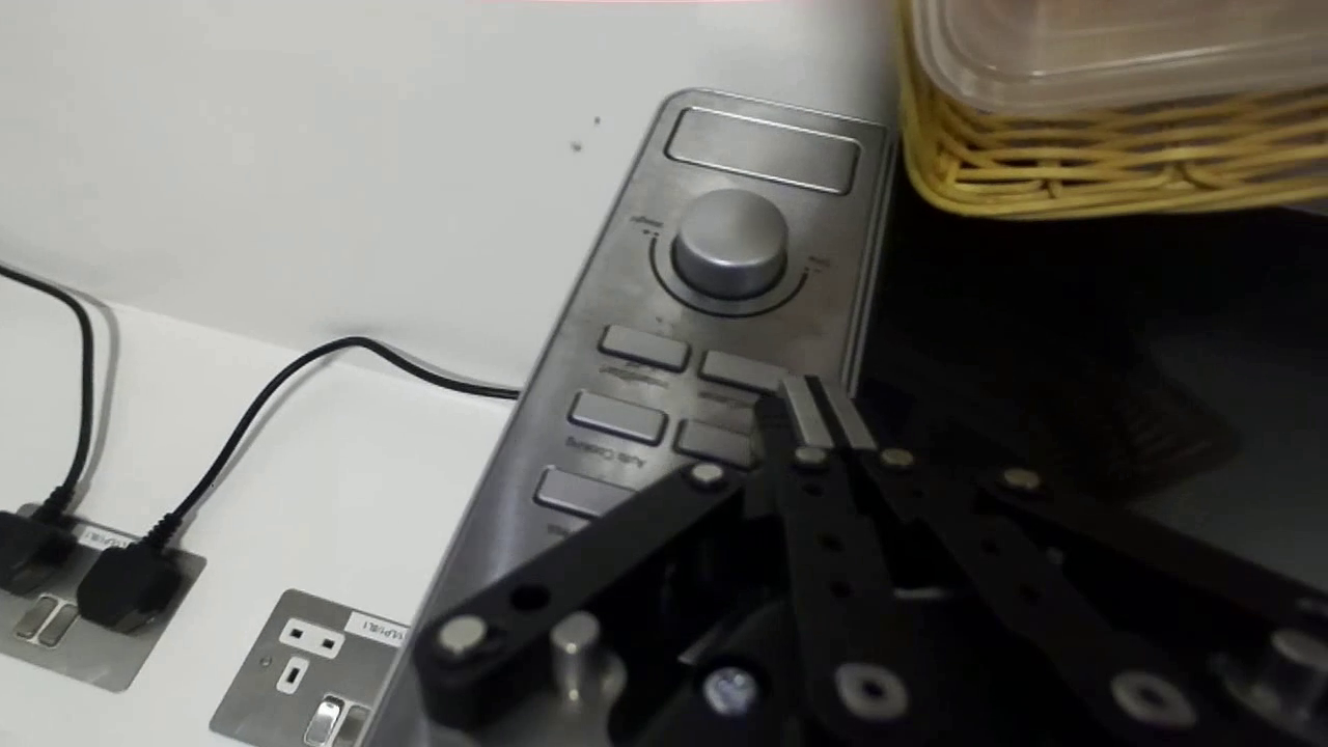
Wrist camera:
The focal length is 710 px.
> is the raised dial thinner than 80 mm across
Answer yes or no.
yes
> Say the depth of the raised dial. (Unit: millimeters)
195 mm
